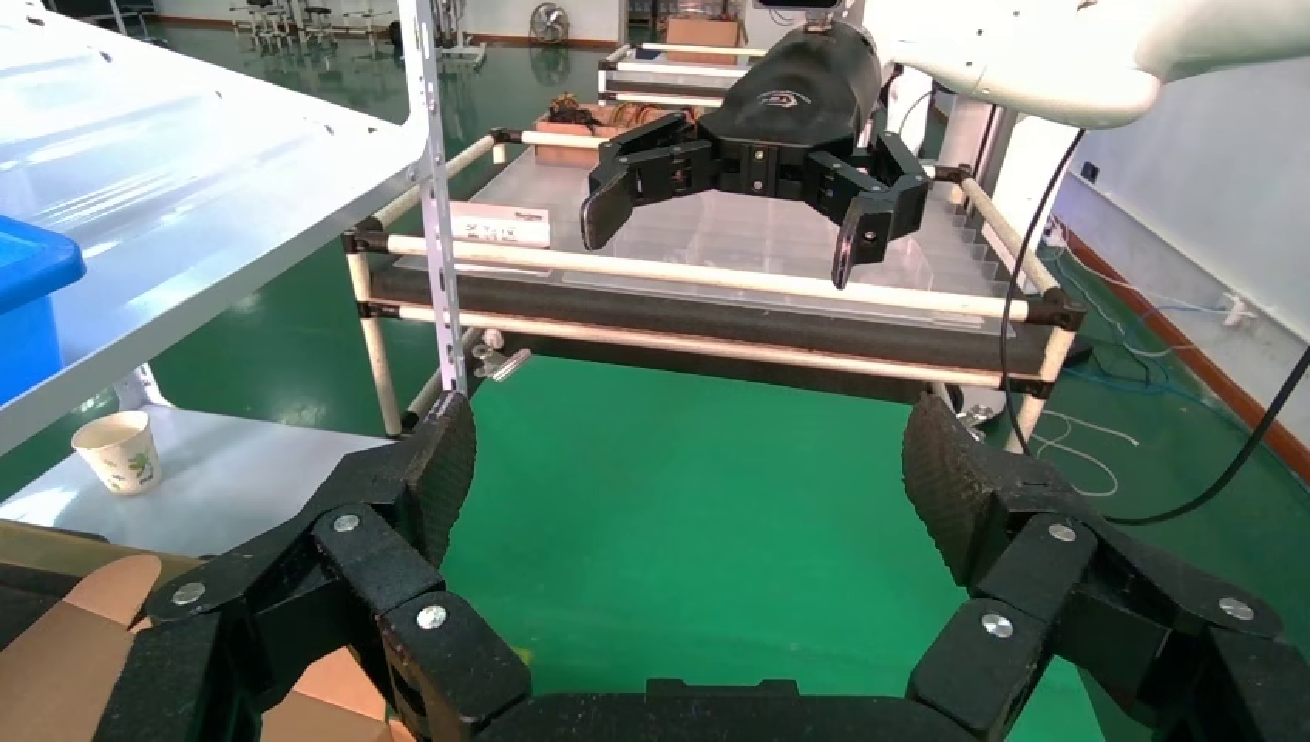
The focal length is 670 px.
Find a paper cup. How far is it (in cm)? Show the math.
Pixel: (111, 441)
Opposite edges: (106, 417), (126, 493)
Size in pixels = sqrt((126 - 106)^2 + (493 - 417)^2) = 79 px
Real size: about 9.4 cm
Depth = focal length * real size / size in pixels = 670 * 9.4 / 79 = 79.7 cm
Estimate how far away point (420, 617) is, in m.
0.085
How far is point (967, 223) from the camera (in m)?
1.321
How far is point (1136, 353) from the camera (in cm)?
247.1
